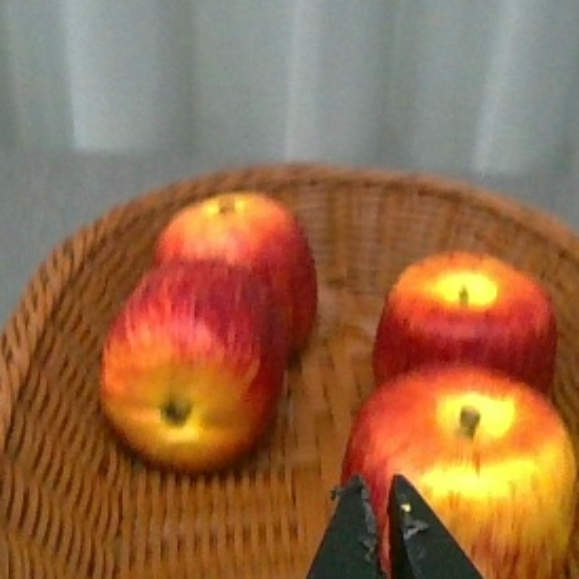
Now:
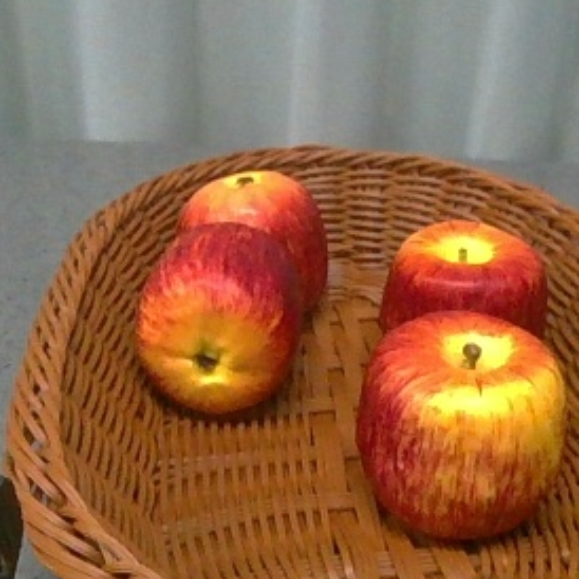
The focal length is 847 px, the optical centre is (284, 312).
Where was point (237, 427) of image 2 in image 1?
[212, 484]
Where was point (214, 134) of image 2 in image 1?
[208, 144]
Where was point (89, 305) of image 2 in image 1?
[49, 347]
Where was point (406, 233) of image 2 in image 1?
[404, 260]
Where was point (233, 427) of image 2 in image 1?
[207, 484]
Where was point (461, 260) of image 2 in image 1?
[461, 302]
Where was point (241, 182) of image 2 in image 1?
[222, 211]
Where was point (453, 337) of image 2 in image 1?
[449, 398]
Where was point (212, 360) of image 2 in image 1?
[181, 414]
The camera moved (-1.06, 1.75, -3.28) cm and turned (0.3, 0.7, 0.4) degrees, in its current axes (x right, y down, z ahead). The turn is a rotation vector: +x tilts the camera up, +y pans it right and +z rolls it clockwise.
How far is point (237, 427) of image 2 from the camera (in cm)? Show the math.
Match in image 1: (212, 484)
Lens distortion: small
Corrected for the turn = (212, 484) rotated by (-0.3, -0.7, -0.4) degrees = (203, 489)
Shift in y = 489 − 427 = 62 px
Pixels from centre = 489 − 312 = 177 px
Depth = (focal length × move down − pixels from centre × move ahead) ÷ shift = (847 × 1.75 − 177 × (-3.28)) ÷ 62 = (1482.25 − (-580.56)) ÷ 62 = 2062.81 ÷ 62 = 33.3 cm
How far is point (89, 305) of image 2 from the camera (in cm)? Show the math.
Match in image 1: (49, 347)
Lens distortion: small
Corrected for the turn = (49, 347) rotated by (-0.3, -0.7, -0.4) degrees = (38, 353)
Shift in x = 38 − 89 = -51 px
Pixels from centre = 38 − 284 = -246 px
Depth = (focal length × move right − pixels from centre × move ahead) ÷ shift = (847 × (-1.06) − (-246) × (-3.28)) ÷ (-51) = (-897.82 − 806.88) ÷ (-51) = -1704.7 ÷ (-51) = 33.4 cm
